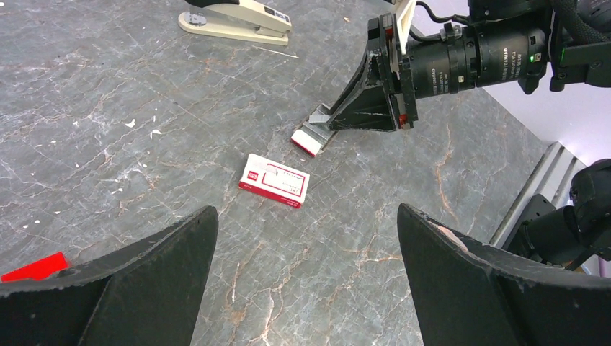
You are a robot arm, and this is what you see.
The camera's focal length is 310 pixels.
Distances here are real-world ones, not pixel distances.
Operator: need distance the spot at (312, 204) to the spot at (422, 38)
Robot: 195 mm
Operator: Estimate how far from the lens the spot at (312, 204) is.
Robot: 338 mm
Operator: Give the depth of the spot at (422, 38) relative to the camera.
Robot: 286 mm
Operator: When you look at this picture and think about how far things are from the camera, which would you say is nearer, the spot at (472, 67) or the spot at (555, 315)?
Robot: the spot at (555, 315)
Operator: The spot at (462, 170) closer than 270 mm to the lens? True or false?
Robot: false
